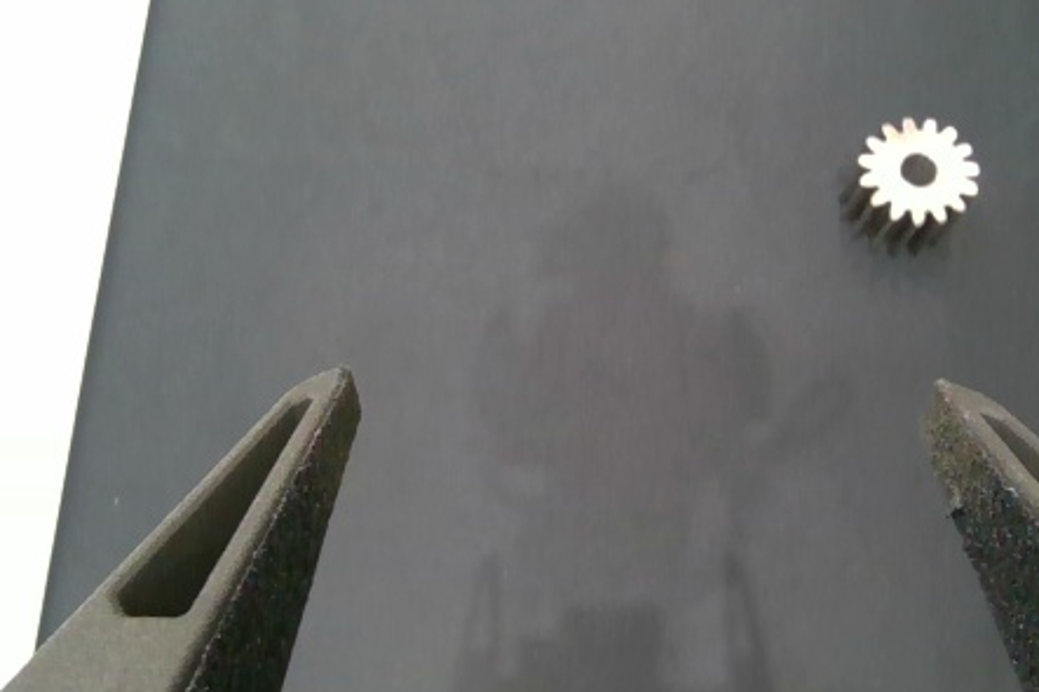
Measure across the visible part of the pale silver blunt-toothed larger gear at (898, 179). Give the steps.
Physical span ≈ 4.8 cm
Edge pixels: (859, 162), (964, 208)
Span in pixels = sqrt((964 - 859)^2 + (208 - 162)^2) = 115 px
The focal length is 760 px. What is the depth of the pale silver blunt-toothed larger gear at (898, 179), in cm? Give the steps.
Depth = focal length * physical span / span in pixels = 760 * 4.8 / 115 = 31.7 cm
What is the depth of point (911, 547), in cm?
32.0
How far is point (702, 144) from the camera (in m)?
0.366
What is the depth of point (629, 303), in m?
0.350
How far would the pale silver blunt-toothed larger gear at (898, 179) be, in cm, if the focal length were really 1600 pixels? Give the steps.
Depth = focal length * physical span / span in pixels = 1600 * 4.8 / 115 = 66.8 cm
